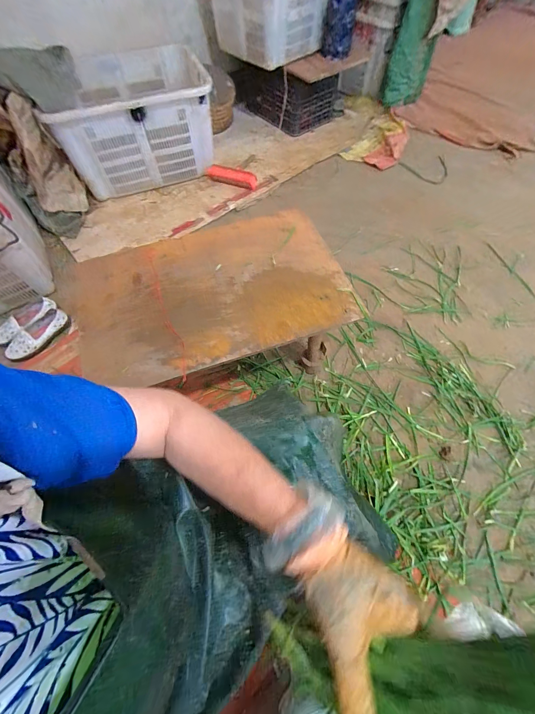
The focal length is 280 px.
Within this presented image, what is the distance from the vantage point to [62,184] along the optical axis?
3.845 ft

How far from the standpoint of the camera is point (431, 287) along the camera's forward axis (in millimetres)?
1101

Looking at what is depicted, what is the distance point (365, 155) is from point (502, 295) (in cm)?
102.2

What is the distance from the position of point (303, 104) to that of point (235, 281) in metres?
1.534

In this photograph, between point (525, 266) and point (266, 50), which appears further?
point (266, 50)

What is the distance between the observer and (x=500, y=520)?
2.423 feet

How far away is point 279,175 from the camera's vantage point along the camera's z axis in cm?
145.1

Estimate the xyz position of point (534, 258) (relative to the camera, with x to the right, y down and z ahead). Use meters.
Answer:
(1.115, -0.413, 1.180)

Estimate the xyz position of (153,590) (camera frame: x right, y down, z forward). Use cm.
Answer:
(-11.0, 22.6, 27.4)

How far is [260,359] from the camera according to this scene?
3.115ft

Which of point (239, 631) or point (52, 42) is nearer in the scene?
point (239, 631)

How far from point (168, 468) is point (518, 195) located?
1.929 metres

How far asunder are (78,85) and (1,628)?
1752 millimetres

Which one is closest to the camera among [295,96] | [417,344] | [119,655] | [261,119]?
[119,655]

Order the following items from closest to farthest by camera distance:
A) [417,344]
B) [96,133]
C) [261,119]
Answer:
[417,344]
[96,133]
[261,119]

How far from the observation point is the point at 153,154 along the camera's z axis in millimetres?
1244

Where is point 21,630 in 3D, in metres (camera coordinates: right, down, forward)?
(-0.164, 0.183, 0.189)

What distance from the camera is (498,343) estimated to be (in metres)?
0.987

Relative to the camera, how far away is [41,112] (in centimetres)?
98.7

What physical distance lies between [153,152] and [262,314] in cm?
110.9

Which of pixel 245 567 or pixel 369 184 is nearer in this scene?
pixel 245 567

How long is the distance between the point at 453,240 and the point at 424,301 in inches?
15.44

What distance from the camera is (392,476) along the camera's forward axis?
2.588ft
